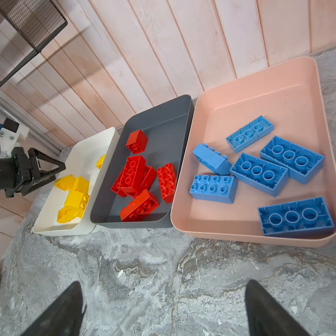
Operator: Relative to the gripper, how far over to the left or right is the blue legos near 258,174?
Robot: Right by 5.0 inches
Operator: Report the distance the blue legos near 258,174 lies ahead of the fingertips along the gripper's heading.
Robot: Approx. 6.7 inches
